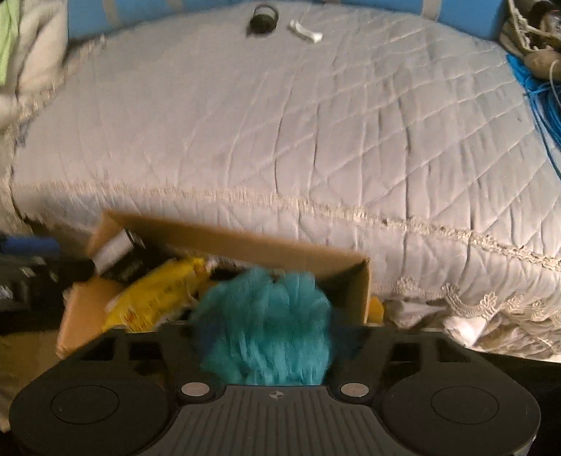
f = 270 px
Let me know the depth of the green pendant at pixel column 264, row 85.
The camera can't see the green pendant from here.
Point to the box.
column 280, row 248
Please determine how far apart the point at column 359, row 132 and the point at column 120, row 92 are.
Around 39.7 cm.
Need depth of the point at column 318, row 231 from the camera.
The depth is 25.6 cm.
